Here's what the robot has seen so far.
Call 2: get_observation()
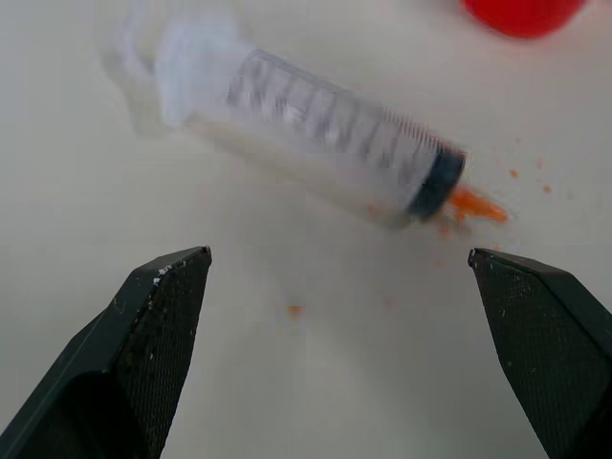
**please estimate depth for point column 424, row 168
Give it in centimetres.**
15.0 centimeters

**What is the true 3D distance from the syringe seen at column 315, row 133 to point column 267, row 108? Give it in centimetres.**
2.2 centimeters

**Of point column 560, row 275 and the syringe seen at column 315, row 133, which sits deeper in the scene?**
the syringe seen at column 315, row 133

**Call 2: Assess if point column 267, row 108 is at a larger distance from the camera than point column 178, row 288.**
yes

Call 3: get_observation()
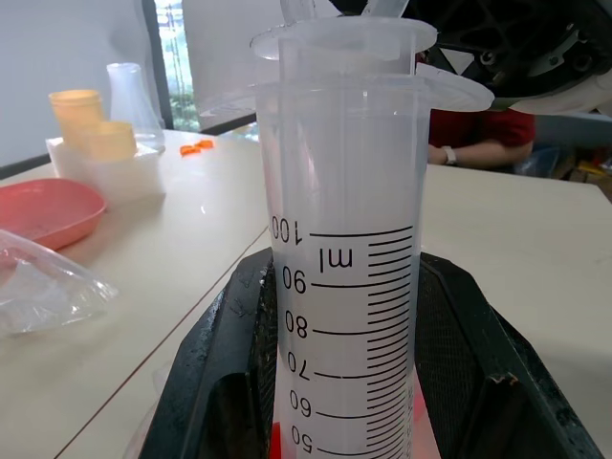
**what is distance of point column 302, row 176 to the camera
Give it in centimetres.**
7.3 centimeters

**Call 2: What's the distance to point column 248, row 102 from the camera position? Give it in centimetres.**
15.3 centimeters

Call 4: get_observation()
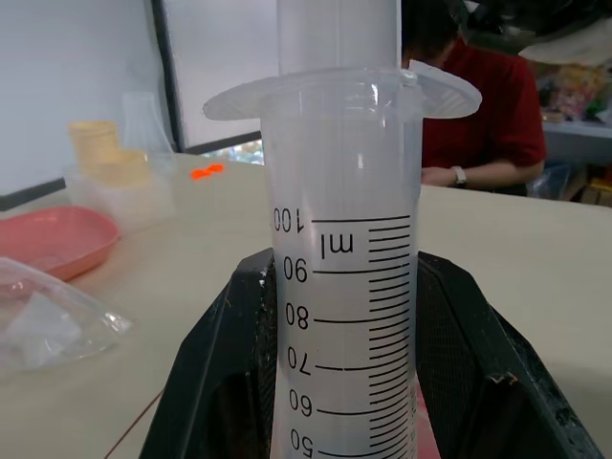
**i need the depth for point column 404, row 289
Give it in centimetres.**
8.1 centimeters

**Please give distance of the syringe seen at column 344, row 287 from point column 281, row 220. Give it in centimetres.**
2.0 centimeters

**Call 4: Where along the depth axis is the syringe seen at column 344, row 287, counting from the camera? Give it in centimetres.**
7.8 centimeters

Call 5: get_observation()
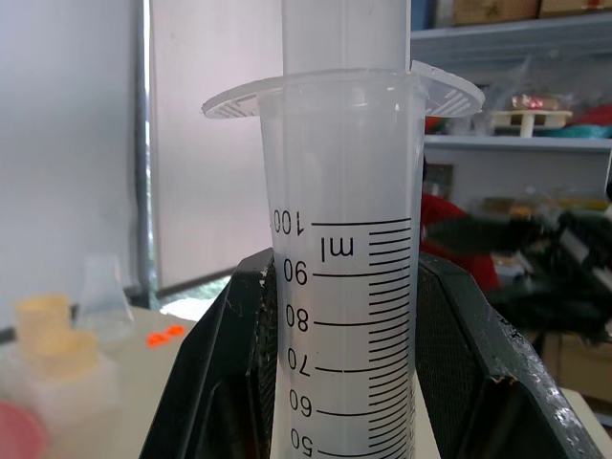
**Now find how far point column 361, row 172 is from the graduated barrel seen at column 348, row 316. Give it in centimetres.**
3.1 centimeters

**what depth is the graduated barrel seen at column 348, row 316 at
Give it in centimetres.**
8.0 centimeters

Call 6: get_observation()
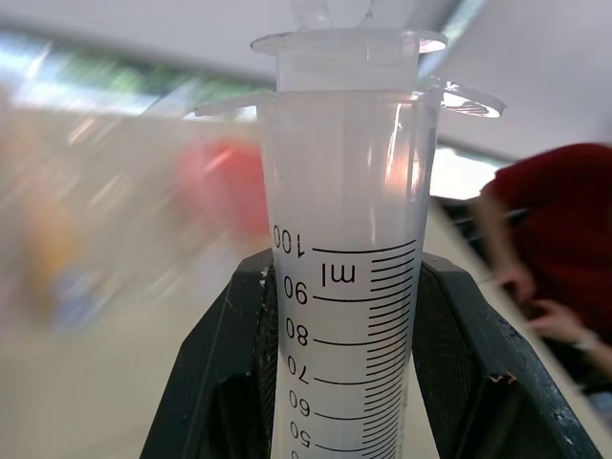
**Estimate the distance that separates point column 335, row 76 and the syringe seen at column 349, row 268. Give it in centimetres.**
3.7 centimeters

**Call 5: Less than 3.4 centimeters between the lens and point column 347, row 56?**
no

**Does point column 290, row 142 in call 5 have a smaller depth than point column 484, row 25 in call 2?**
yes

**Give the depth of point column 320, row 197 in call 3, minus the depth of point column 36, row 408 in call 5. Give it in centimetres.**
-27.6 centimeters

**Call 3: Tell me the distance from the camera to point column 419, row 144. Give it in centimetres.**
7.7 centimeters

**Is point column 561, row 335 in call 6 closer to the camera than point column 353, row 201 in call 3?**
no

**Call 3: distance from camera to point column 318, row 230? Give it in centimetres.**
7.4 centimeters

